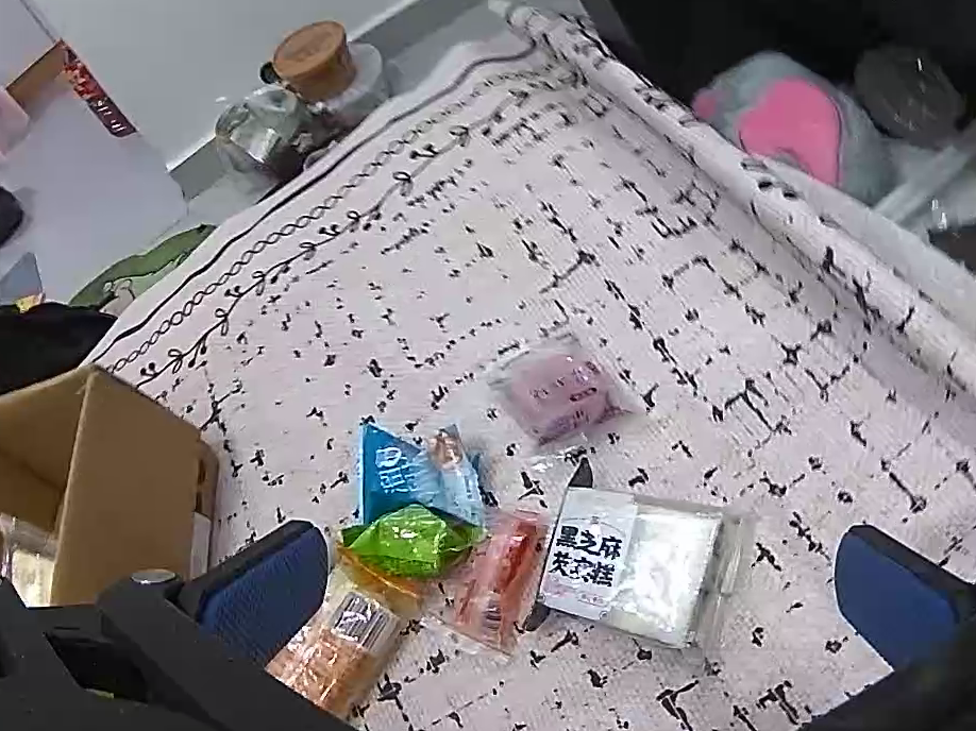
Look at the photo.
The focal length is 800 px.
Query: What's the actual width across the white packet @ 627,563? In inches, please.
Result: 2.6 in
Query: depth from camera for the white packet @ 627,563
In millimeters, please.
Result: The camera is 280 mm from the white packet @ 627,563.
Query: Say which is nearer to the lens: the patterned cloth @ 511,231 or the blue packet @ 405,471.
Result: That's the blue packet.
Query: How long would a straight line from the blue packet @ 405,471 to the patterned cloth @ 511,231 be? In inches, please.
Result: Somewhere around 5.8 in.
